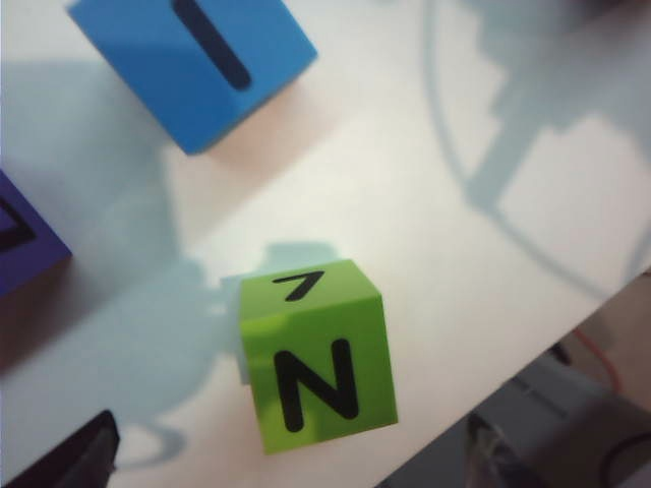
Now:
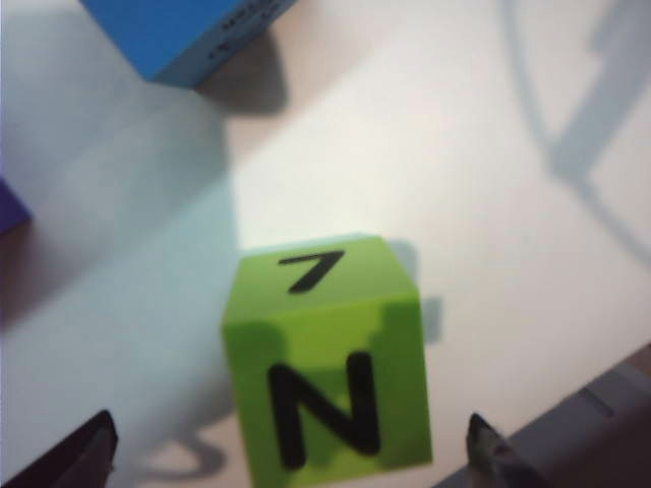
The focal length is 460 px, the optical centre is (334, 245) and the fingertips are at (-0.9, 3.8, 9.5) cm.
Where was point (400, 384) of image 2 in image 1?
[371, 362]
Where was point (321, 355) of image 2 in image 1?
[312, 342]
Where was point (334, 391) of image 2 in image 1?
[323, 369]
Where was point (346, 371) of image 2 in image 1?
[331, 354]
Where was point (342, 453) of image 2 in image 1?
[330, 417]
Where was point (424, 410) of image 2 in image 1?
[390, 382]
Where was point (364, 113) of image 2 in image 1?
[336, 167]
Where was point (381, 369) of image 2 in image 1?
[357, 351]
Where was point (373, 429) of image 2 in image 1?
[353, 398]
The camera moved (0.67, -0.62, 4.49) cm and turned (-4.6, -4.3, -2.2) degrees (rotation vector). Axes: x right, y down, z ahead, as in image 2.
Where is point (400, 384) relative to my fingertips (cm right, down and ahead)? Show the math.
In image 1: (371, 362)
Lens distortion: small
Corrected for the turn = (371, 362) rotated by (4.6, 4.3, 2.2) degrees = (401, 326)
Shift in y = 326 − 384 = -58 px
Pixels from centre = 326 − 245 = 81 px
Depth = (focal length × move down − pixels from centre × move ahead) ÷ shift = (460 × (-0.62) − 81 × 4.49) ÷ (-58) = (-285.2 − 363.69) ÷ (-58) = -648.89 ÷ (-58) = 11.2 cm
Right of the camera = (x − centre x) × depth ÷ focal length = (400 − 334) × 11.2 ÷ 460 = 1.6 cm
Down from the camera = (y − centre y) × depth ÷ focal length = (384 − 245) × 11.2 ÷ 460 = 3.4 cm
Offset = (right, down, depth) − fingertips = (1.6, 3.4, 11.2) − (-0.9, 3.8, 9.5) = (2.5, -0.4, 1.7) cm
Would closing now pinch that exact spot? no
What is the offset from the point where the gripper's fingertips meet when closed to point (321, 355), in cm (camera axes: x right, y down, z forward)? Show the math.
In image 1: (312, 342)
Lens distortion: small
Corrected for the turn = (312, 342) rotated by (4.6, 4.3, 2.2) degrees = (344, 304)
Shift in y = 304 − 355 = -51 px
Pixels from centre = 304 − 245 = 59 px
Depth = (focal length × move down − pixels from centre × move ahead) ÷ shift = (460 × (-0.62) − 59 × 4.49) ÷ (-51) = (-285.2 − 264.91) ÷ (-51) = -550.11 ÷ (-51) = 10.8 cm
Right of the camera = (x − centre x) × depth ÷ focal length = (321 − 334) × 10.8 ÷ 460 = -0.3 cm
Down from the camera = (y − centre y) × depth ÷ focal length = (355 − 245) × 10.8 ÷ 460 = 2.6 cm
Offset = (right, down, depth) − fingertips = (-0.3, 2.6, 10.8) − (-0.9, 3.8, 9.5) = (0.6, -1.2, 1.3) cm
Would closing now pinch that exact spot? no
